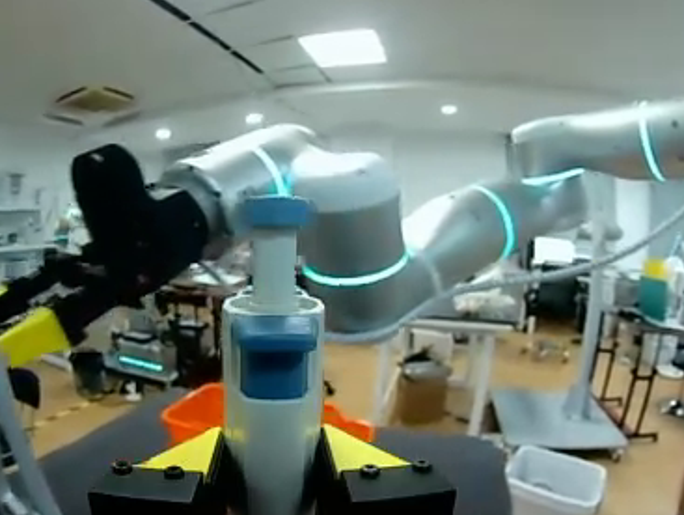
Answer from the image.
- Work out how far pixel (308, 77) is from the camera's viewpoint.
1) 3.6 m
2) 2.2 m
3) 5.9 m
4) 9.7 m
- 1
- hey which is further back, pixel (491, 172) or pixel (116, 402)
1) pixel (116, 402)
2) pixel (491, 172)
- 2
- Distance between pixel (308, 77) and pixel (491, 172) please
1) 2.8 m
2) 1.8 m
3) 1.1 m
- 1
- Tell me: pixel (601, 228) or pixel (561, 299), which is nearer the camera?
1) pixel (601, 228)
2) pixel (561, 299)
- 1
